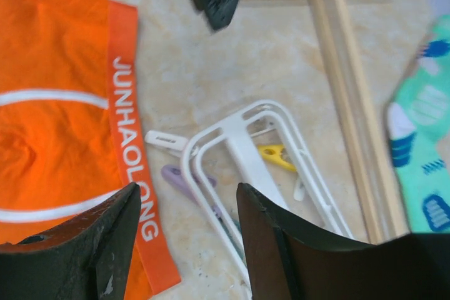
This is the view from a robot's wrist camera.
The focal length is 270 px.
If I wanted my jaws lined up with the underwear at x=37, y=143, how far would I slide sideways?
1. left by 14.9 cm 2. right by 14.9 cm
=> 1
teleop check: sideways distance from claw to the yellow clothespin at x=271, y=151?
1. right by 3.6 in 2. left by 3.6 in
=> 1
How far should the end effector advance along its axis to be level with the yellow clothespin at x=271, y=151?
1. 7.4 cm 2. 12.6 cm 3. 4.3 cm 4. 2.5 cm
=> 2
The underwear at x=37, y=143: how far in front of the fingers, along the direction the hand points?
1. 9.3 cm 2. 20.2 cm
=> 1
